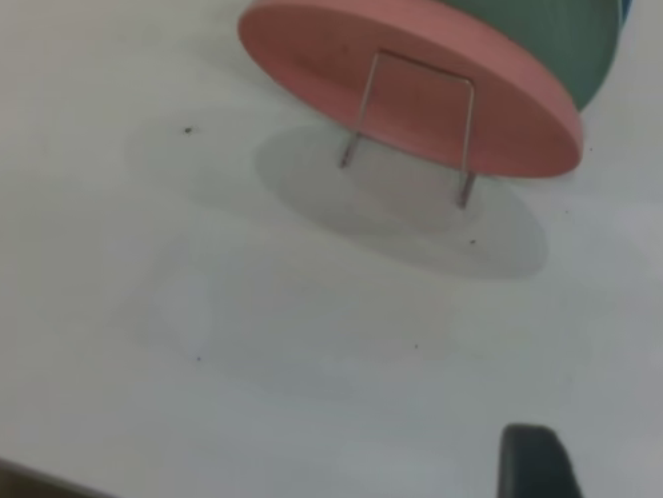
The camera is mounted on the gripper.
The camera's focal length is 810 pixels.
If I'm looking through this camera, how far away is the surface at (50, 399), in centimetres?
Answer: 44.9
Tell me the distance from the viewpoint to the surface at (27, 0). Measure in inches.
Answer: 24.7
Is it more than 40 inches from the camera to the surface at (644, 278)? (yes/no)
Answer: No.
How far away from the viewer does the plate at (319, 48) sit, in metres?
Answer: 0.480
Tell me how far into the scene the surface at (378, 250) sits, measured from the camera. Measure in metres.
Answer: 0.514
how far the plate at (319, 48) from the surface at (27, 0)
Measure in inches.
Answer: 10.8
